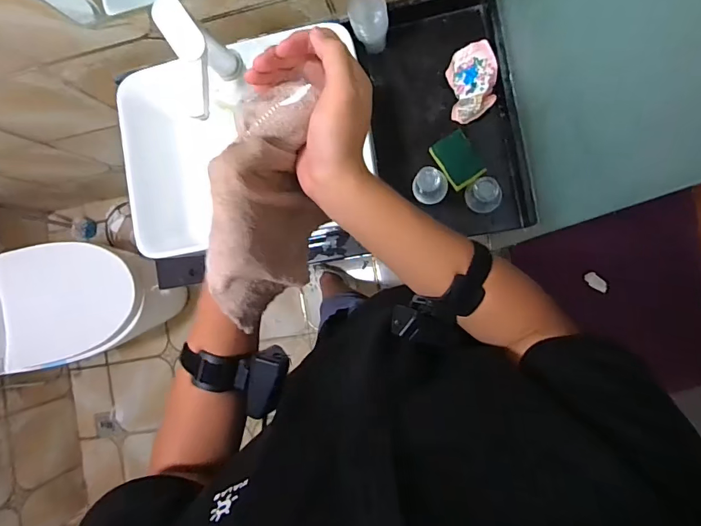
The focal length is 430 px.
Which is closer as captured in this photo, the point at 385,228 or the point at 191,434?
the point at 385,228

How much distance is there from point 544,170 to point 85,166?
1.530 m

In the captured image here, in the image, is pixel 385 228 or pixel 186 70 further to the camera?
pixel 186 70

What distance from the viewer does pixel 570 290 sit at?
5.277 feet

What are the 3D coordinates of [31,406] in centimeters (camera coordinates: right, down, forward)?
(-116.5, 52.9, 162.2)

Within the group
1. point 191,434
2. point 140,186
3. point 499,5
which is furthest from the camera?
point 140,186

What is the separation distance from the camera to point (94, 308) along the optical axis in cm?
166.1

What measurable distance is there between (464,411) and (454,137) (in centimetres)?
55.4

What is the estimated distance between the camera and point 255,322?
1.424 ft

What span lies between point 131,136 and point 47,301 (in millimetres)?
1035

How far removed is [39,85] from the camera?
121.8 centimetres

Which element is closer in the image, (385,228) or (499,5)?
(385,228)

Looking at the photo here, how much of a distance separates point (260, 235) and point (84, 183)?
5.089ft

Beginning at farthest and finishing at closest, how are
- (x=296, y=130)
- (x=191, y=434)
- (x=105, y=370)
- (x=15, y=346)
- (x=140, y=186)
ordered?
(x=105, y=370), (x=15, y=346), (x=140, y=186), (x=191, y=434), (x=296, y=130)

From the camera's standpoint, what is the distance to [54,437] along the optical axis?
1.707 m

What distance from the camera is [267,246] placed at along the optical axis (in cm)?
39.1

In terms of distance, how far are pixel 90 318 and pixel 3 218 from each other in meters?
0.516

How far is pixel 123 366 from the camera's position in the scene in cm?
183.5

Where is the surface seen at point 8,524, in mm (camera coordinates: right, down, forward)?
(-1149, 880, 1492)

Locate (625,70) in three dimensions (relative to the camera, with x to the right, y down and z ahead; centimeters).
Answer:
(26.7, -18.6, 40.6)

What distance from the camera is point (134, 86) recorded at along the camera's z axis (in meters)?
0.847

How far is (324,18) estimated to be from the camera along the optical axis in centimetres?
84.4

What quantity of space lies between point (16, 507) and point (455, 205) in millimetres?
1811
